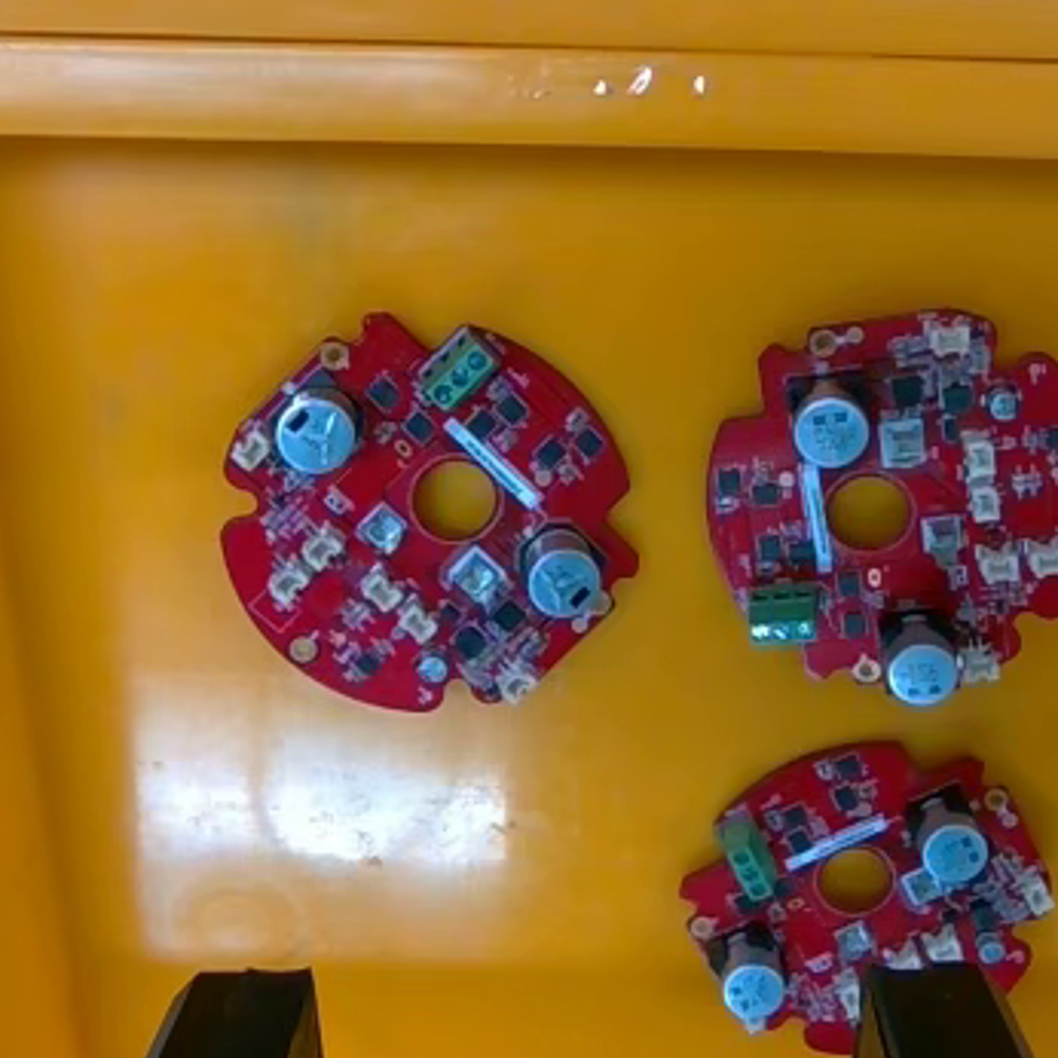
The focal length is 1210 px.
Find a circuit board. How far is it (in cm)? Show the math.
Position in the image: (334, 551)
Edges: (286, 379), (563, 656)
Size in the image = sqrt((563 - 286)**2 + (656 - 379)**2) = 392 px
True size ~ 9.1 cm
Depth = focal length * true size / size in the image = 1210 * 9.1 / 392 = 28.1 cm
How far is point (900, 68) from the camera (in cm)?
18.9
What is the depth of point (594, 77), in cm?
18.9
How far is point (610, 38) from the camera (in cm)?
18.7
